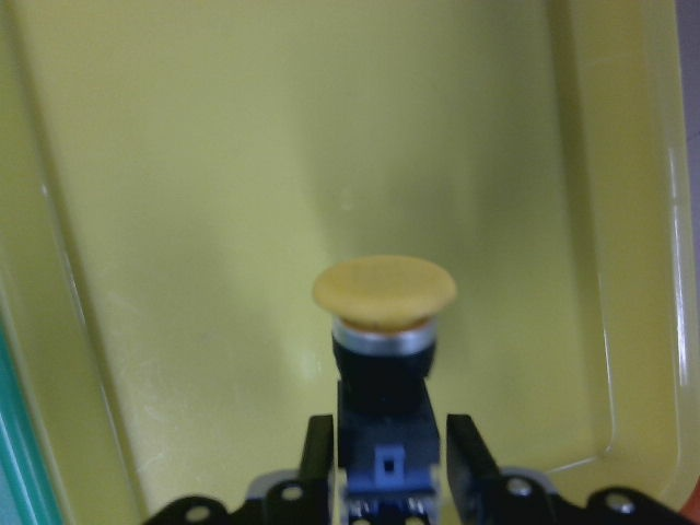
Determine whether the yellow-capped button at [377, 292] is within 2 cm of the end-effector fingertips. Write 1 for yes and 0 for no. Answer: 0
